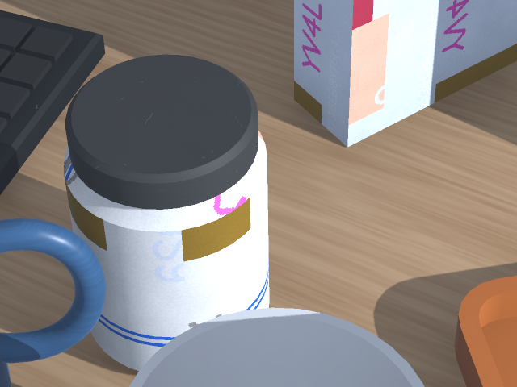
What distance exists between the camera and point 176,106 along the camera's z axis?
17.30 inches

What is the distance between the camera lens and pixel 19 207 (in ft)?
1.791

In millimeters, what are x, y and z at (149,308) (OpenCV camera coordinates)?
(-35, 37, 455)

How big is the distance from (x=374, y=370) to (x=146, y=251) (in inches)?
3.65

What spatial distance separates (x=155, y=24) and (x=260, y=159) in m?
0.195

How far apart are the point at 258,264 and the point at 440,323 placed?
0.077 meters

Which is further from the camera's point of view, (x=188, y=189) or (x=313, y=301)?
(x=313, y=301)

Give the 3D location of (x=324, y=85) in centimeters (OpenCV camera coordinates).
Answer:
(2.6, -4.3, 56.0)

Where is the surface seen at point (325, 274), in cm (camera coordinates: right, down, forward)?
(2.5, 3.0, 51.9)

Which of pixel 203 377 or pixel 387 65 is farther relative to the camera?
pixel 387 65

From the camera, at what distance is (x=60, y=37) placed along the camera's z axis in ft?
1.946

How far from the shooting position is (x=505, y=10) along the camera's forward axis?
0.576 meters

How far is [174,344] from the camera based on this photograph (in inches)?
14.70

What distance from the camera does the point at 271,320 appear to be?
38.1cm

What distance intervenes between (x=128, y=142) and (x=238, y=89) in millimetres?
41

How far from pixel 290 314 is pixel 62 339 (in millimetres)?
111

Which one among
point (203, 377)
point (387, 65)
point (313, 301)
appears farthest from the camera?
point (387, 65)

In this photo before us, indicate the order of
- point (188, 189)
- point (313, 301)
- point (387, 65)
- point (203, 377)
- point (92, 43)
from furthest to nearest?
point (92, 43), point (387, 65), point (313, 301), point (188, 189), point (203, 377)

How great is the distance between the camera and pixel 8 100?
565mm

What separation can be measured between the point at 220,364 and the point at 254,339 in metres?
0.011

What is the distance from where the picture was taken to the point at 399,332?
499 mm

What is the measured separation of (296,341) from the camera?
0.385 metres
